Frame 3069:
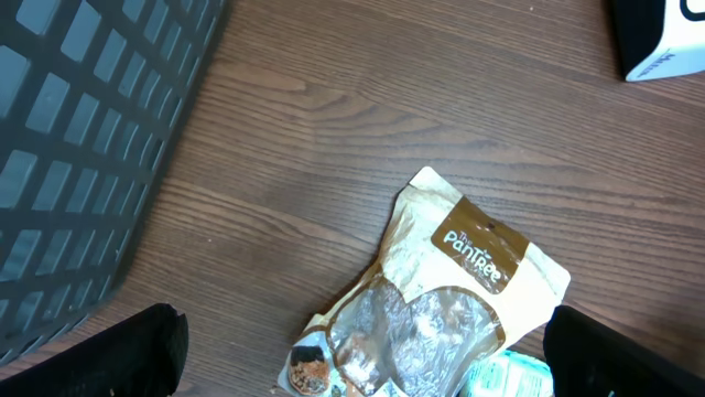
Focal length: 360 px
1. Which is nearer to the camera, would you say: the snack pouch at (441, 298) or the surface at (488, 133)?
Between the snack pouch at (441, 298) and the surface at (488, 133), the one that comes first in depth is the snack pouch at (441, 298).
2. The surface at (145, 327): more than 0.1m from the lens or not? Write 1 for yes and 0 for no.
0
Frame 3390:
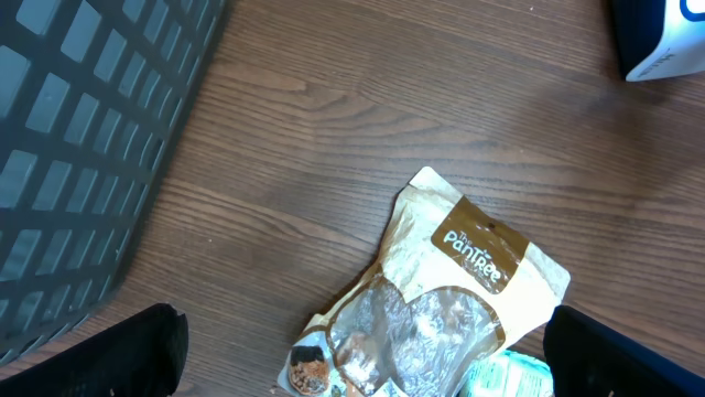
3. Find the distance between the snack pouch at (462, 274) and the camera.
From the viewpoint of this photo, the snack pouch at (462, 274) is 0.287m away.
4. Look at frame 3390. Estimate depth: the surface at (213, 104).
The surface at (213, 104) has a depth from the camera of 0.332m.
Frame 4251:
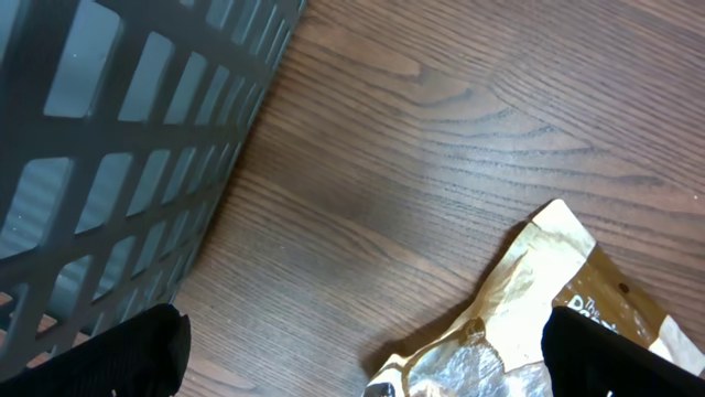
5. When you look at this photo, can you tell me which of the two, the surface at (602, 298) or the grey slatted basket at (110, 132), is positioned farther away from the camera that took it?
Of the surface at (602, 298) and the grey slatted basket at (110, 132), the more distant from the viewpoint is the surface at (602, 298).
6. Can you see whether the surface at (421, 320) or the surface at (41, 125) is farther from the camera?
Given the surface at (421, 320) and the surface at (41, 125), the farther one from the lens is the surface at (421, 320).
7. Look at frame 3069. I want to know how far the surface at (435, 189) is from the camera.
The surface at (435, 189) has a depth from the camera of 0.322m.
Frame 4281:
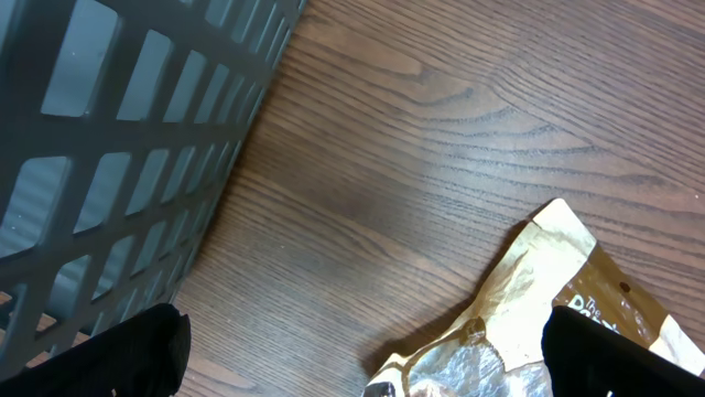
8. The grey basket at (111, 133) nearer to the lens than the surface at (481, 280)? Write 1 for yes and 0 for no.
1
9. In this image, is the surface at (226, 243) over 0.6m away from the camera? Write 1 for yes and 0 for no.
0
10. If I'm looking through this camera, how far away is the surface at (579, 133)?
From the lens, the surface at (579, 133) is about 0.249m away.
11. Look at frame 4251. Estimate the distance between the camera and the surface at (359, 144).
Looking through the camera, the surface at (359, 144) is about 0.264m away.
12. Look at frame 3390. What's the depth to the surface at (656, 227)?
The estimated depth of the surface at (656, 227) from the camera is 0.332m.
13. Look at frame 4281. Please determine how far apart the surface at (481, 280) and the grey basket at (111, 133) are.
As the crow flies, the surface at (481, 280) to the grey basket at (111, 133) is 0.251m.
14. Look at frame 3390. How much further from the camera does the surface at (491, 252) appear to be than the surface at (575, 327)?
The extra depth of the surface at (491, 252) over the surface at (575, 327) is 0.213m.
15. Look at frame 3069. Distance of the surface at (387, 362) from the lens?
The scene depth at the surface at (387, 362) is 0.280m.
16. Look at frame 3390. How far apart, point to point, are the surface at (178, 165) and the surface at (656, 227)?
The actual distance between the surface at (178, 165) and the surface at (656, 227) is close to 0.448m.
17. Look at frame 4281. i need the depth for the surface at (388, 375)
The z-distance from the camera to the surface at (388, 375) is 0.267m.
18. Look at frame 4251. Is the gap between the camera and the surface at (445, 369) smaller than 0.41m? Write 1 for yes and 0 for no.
1
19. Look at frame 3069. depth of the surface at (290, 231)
Judging by eye, the surface at (290, 231) is 0.321m from the camera.
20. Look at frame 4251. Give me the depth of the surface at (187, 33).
The surface at (187, 33) appears at a camera distance of 0.107m.
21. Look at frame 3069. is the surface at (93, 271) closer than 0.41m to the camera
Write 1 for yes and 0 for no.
1
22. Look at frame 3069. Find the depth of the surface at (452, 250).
The surface at (452, 250) has a depth from the camera of 0.290m.
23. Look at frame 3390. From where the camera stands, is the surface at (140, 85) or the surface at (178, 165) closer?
Between the surface at (178, 165) and the surface at (140, 85), the nearer to the camera turns out to be the surface at (140, 85).
